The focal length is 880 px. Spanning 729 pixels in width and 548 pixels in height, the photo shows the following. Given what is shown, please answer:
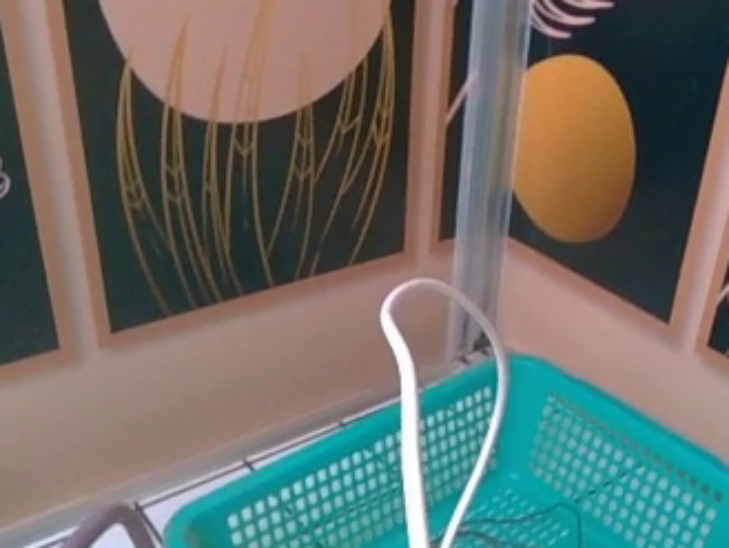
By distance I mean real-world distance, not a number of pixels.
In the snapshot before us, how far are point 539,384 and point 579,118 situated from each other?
0.254 metres

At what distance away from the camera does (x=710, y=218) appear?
0.709 meters

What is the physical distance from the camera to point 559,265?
34.32 inches

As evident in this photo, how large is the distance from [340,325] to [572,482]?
291mm

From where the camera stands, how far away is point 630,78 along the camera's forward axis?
74.4 centimetres

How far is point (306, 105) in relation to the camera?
0.769m

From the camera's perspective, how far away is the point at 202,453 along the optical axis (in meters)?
0.777

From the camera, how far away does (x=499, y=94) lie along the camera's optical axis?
857 millimetres

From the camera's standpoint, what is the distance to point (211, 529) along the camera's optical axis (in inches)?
22.43

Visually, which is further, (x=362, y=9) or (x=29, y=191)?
(x=362, y=9)

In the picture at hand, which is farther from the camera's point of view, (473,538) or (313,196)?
(313,196)

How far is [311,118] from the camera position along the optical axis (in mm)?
777

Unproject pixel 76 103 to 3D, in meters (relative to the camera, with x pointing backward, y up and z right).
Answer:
(-0.658, 0.124, -0.210)

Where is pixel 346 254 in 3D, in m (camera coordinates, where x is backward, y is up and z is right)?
(-0.860, 0.019, -0.016)

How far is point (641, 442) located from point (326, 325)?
13.49 inches

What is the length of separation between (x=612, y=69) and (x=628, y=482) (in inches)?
13.84

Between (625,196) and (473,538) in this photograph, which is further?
(625,196)
